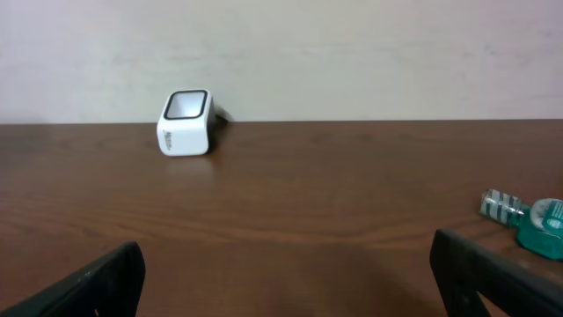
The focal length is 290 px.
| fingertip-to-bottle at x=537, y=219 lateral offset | Right by 260 millimeters |
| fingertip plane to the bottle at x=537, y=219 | 164 millimeters |
